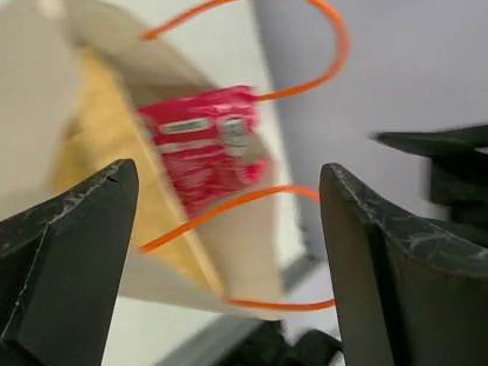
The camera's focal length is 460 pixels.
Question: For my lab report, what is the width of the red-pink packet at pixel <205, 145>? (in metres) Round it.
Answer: 0.07m

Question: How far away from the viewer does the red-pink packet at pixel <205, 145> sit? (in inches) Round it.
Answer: 12in

